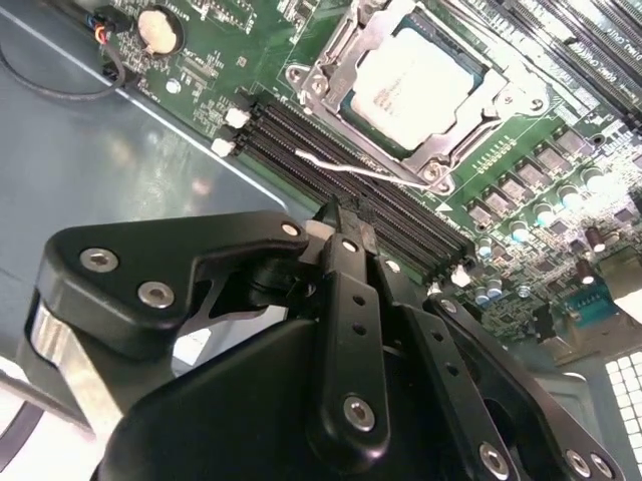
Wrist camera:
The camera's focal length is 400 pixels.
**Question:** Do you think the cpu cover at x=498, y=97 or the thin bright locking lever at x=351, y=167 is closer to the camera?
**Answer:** cpu cover

